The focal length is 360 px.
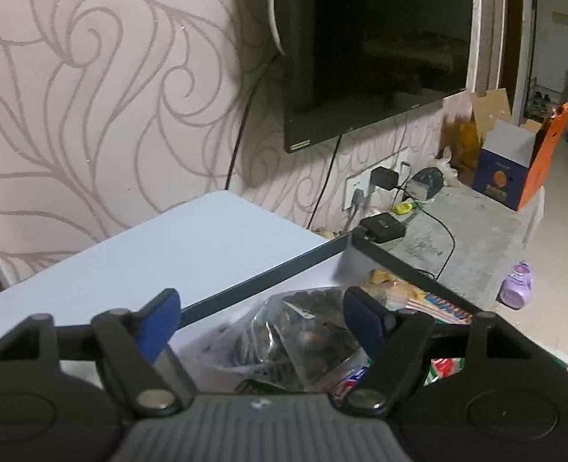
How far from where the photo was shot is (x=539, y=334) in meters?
1.222

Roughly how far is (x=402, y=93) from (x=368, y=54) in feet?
0.627

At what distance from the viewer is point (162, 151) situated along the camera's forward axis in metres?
0.488

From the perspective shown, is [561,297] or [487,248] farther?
[561,297]

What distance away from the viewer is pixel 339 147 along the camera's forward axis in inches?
31.39

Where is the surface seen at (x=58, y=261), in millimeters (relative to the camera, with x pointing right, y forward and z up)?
(-310, 428, -46)

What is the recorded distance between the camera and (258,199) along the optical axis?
2.219 feet

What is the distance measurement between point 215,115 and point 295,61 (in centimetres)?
14.7

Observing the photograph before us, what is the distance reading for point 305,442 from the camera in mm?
50

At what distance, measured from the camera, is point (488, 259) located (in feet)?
2.962

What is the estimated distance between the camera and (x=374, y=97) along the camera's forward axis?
2.224 ft

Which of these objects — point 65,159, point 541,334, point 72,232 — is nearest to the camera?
point 65,159

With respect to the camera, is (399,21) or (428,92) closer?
(399,21)

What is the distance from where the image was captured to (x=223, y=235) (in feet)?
1.185

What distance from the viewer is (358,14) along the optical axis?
54.1 cm

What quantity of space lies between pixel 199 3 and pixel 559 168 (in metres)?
3.628

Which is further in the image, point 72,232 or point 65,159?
point 72,232

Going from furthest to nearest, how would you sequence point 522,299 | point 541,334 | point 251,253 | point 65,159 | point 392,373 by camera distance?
1. point 522,299
2. point 541,334
3. point 65,159
4. point 251,253
5. point 392,373

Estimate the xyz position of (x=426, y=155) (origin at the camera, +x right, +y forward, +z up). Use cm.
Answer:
(52.2, 122.6, 26.8)

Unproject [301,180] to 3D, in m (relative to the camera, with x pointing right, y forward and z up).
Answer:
(0.038, 0.745, 0.105)

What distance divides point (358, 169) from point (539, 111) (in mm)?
4691

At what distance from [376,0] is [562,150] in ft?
13.320

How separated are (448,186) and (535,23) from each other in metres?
4.375
